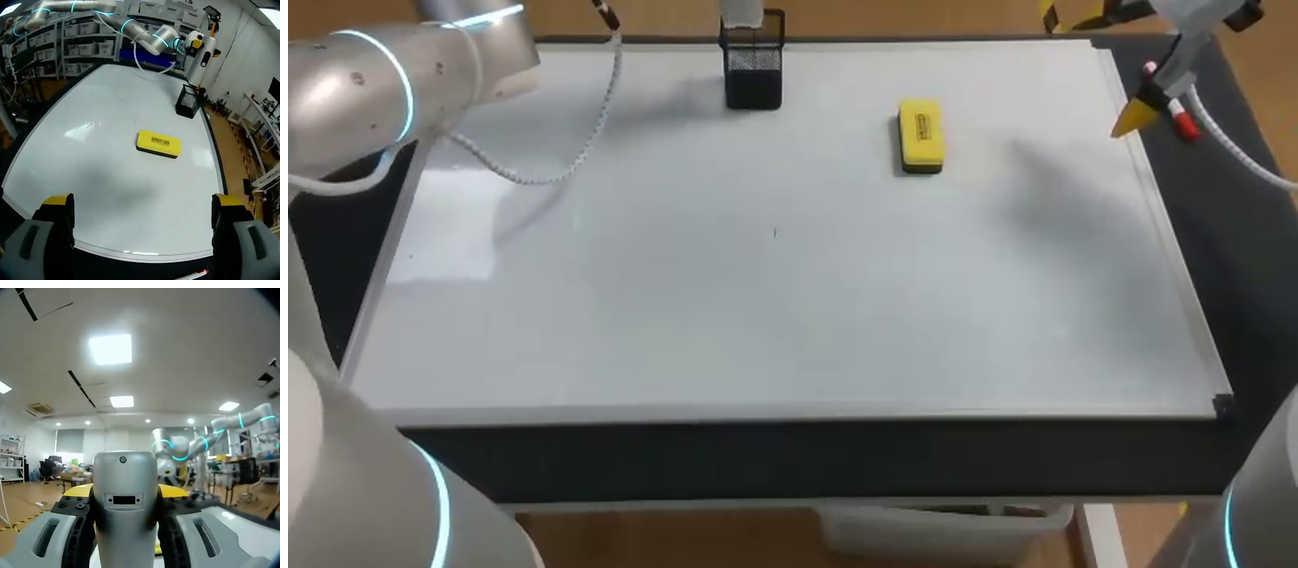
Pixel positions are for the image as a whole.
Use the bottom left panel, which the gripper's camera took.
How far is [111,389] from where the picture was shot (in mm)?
2715

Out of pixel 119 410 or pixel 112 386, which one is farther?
pixel 119 410

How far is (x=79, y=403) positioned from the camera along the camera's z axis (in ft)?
10.562

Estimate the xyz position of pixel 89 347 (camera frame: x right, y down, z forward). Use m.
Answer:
(-0.729, -1.245, 1.473)

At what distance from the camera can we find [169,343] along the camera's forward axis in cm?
152.8

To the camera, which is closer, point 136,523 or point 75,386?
point 136,523

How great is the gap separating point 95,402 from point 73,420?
1601 mm

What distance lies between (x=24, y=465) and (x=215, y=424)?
17.486 ft

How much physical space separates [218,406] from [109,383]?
12.016 feet

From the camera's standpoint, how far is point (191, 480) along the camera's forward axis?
158.59 inches

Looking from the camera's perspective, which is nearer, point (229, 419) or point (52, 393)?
point (229, 419)

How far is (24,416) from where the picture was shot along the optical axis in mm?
3232

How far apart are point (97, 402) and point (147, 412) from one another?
168.0 cm

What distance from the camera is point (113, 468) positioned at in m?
0.079

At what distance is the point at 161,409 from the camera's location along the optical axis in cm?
402.0

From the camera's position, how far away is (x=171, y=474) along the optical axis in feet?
1.645

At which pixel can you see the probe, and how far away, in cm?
(125,516), 7.1 cm

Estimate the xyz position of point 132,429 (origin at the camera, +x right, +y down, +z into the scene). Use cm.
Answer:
(-34.2, 6.4, 540.6)
